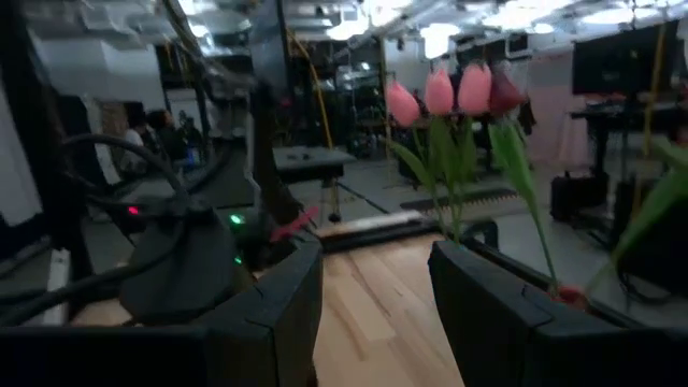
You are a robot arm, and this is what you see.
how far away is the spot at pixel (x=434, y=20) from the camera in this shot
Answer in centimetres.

528.2 centimetres

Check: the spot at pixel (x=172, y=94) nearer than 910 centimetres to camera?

Yes

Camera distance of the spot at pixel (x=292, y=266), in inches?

3.3 inches

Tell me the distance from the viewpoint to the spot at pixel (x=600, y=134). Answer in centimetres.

289.6 centimetres

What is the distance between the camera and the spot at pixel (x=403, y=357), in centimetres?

42.5 centimetres

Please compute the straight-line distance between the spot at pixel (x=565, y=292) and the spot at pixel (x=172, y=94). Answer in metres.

5.507 metres

